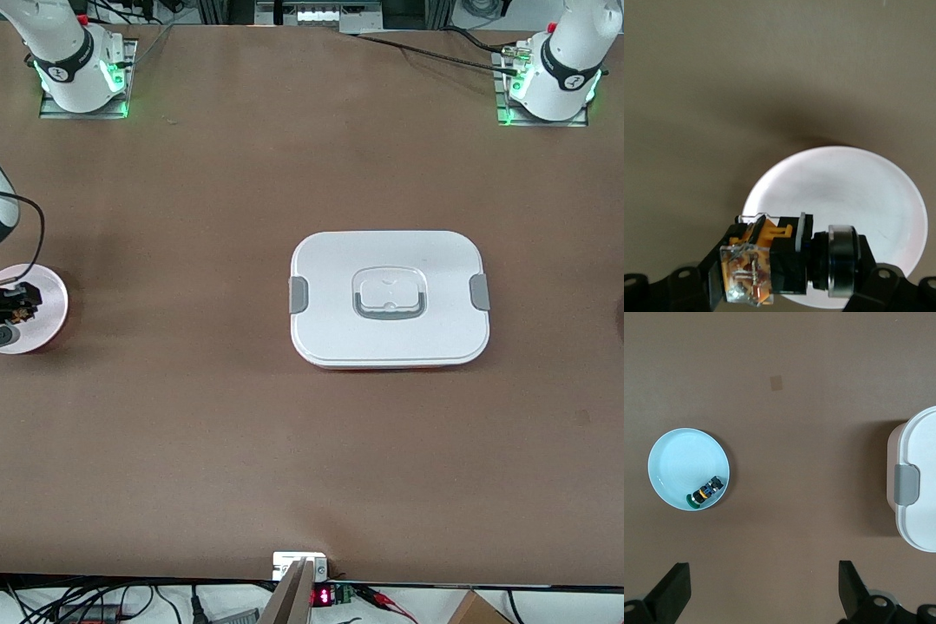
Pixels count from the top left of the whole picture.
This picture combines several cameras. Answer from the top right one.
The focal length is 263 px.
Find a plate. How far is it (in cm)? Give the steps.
Position in the image: (866, 190)
Edge pixels: (770, 169), (927, 228)
Span in the image = √((927 − 770)² + (228 − 169)²) = 168 px
Actual span ≈ 17.1 cm
Distance from the camera = focal length × actual span ÷ span in the image = 263 × 17.1 ÷ 168 = 26.8 cm
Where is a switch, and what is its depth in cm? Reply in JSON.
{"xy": [791, 258], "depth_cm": 11.9}
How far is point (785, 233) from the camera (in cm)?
13.2
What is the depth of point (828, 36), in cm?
22.8
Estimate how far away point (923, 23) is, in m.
0.225
